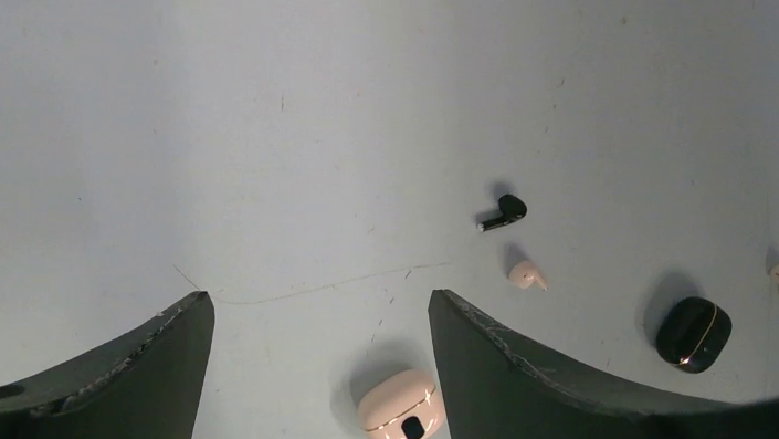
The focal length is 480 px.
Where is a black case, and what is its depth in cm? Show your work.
Position in the image: (694, 333)
Edges: (673, 366), (712, 302)
Size in pixels = sqrt((712 - 673)^2 + (366 - 302)^2) = 75 px
Real size ≈ 5.3 cm
Depth = focal length * real size / size in pixels = 480 * 5.3 / 75 = 33.9 cm
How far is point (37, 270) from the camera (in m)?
0.248
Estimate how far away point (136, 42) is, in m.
0.242
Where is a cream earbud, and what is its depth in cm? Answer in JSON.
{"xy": [527, 274], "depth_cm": 30.7}
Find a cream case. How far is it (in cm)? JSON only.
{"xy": [400, 411], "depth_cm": 28.5}
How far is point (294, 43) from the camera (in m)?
0.260
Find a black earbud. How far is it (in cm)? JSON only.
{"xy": [505, 211], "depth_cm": 29.9}
